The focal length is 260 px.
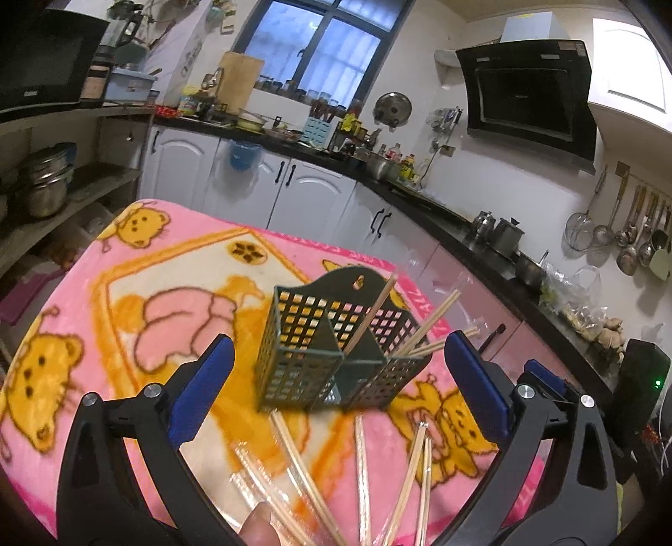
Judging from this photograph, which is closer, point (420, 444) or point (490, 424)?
point (490, 424)

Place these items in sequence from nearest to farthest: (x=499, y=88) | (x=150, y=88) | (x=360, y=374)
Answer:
1. (x=360, y=374)
2. (x=150, y=88)
3. (x=499, y=88)

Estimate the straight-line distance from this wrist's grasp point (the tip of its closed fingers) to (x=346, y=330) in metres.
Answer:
0.18

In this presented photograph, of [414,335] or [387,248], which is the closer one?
[414,335]

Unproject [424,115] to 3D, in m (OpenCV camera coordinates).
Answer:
(0.740, -1.269, 1.804)

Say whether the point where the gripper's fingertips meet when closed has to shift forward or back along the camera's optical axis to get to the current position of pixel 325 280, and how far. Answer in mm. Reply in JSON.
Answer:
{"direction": "forward", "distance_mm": 136}

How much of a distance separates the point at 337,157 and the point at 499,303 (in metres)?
1.49

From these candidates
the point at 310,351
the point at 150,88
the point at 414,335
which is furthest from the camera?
the point at 150,88

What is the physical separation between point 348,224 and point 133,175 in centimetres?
125.3

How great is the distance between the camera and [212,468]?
16.3 cm

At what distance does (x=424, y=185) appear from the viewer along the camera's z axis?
1.72m

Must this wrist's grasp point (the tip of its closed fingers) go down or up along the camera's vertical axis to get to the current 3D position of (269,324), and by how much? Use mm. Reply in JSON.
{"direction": "down", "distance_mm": 22}

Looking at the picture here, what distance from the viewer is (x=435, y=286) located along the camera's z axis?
30.04 inches

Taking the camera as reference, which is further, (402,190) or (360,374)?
(402,190)

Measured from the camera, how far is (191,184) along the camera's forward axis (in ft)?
4.00

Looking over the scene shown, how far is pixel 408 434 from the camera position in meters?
0.28

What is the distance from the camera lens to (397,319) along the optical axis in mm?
323

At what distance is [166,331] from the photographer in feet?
0.89

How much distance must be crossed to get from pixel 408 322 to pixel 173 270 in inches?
14.65

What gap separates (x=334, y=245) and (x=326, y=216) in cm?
18.4

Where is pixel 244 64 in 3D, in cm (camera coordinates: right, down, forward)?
(-64.3, -143.0, 131.9)

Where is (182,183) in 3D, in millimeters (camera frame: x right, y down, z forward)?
(-848, -465, 1200)

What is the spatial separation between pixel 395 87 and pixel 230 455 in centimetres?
226.0

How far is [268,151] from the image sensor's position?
1250mm

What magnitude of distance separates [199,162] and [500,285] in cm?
142.7

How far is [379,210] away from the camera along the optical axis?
1172mm

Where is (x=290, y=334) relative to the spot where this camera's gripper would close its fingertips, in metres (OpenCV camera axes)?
(-0.051, 0.042, 0.156)
